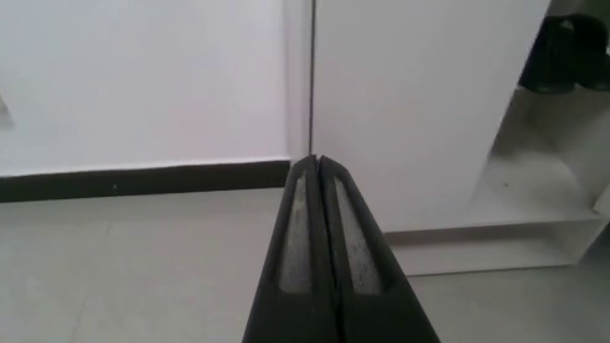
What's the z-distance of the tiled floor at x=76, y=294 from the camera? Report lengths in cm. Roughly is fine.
about 74 cm
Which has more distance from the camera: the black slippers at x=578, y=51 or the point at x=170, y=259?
the point at x=170, y=259
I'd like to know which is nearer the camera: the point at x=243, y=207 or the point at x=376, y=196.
the point at x=376, y=196
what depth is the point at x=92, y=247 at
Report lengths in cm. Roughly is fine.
about 81 cm
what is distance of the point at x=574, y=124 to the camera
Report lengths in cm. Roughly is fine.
about 79 cm
